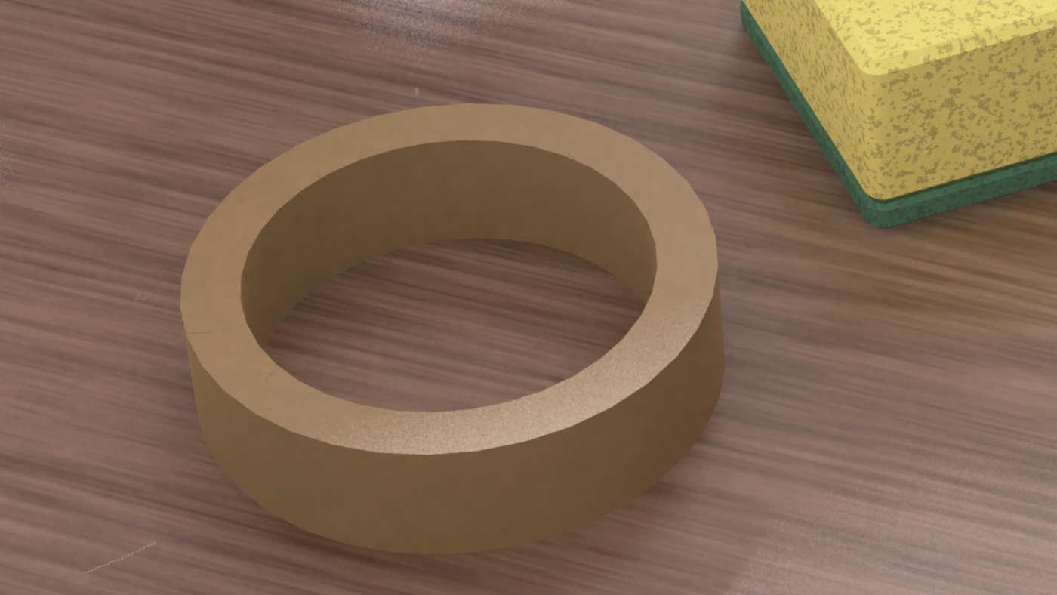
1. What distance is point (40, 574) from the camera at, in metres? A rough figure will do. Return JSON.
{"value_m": 0.89}
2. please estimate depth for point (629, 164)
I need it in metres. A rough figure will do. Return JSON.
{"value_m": 0.93}
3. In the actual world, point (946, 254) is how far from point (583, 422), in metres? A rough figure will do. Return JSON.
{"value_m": 0.10}
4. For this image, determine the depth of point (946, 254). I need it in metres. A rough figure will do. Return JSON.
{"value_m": 0.94}
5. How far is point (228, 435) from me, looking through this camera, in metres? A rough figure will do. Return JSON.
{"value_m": 0.90}
